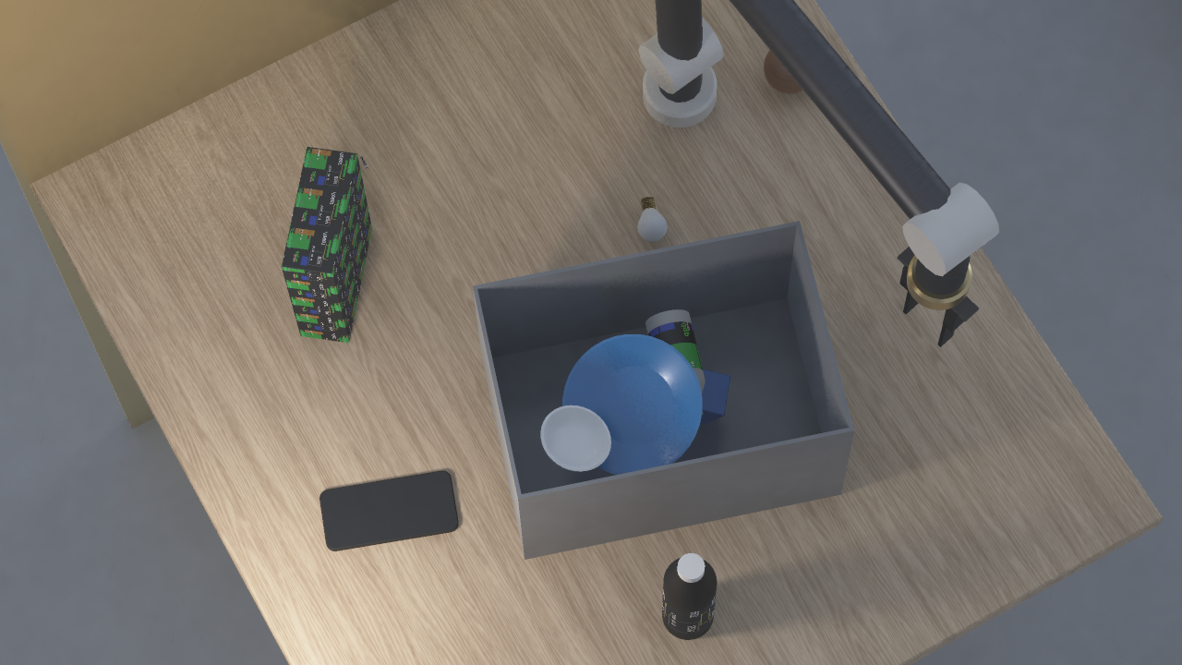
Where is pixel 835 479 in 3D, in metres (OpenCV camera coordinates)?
(0.283, 0.170, 3.376)

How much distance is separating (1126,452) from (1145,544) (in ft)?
0.479

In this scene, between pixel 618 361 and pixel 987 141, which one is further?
pixel 987 141

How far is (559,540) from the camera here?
11.052 ft

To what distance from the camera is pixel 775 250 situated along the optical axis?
3.378 m

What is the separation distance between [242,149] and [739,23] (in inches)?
25.24

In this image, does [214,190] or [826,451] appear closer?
[826,451]

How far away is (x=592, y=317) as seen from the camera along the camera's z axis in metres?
3.447

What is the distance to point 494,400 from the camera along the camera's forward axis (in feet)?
10.946

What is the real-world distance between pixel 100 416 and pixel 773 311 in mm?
1316

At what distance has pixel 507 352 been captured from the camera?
3493mm

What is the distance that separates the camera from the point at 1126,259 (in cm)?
448.0

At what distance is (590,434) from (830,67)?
1.653ft

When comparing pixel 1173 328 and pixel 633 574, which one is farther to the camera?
pixel 1173 328

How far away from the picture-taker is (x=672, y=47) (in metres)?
3.464

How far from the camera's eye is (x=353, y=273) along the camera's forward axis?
3467 millimetres

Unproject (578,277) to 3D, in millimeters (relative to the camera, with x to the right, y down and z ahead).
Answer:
(-14, -63, 3329)
